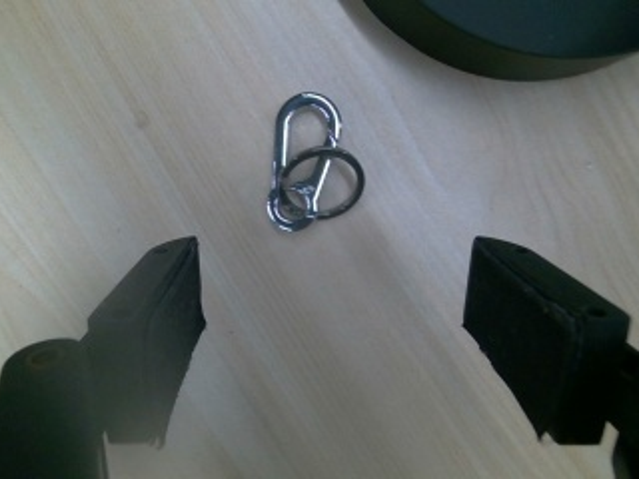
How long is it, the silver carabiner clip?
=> 44 millimeters
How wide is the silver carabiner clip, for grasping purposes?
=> 31 millimeters
